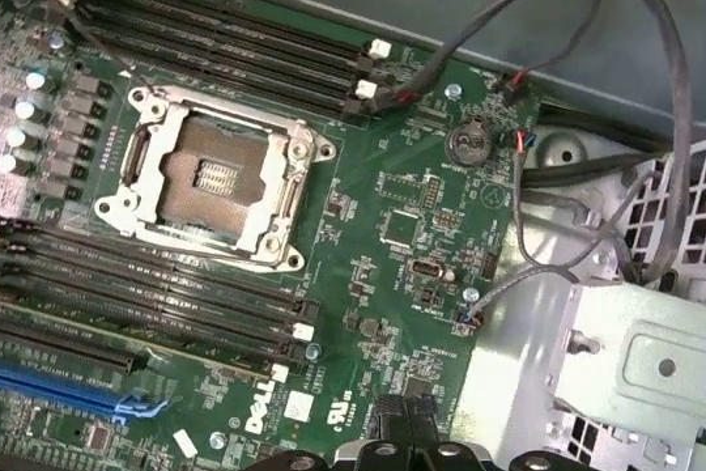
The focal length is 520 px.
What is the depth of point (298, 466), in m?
0.099
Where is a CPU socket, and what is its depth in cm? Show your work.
Location: (215, 172)
Edges: (125, 155), (299, 201)
Apparent size = √((299 − 125)² + (201 − 155)²) = 180 px
Actual size ≈ 8.6 cm
Distance = focal length × actual size / apparent size = 520 × 8.6 / 180 = 24.8 cm
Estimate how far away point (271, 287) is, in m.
0.250
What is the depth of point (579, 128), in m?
0.277
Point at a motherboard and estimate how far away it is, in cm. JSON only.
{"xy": [220, 257], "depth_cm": 24.6}
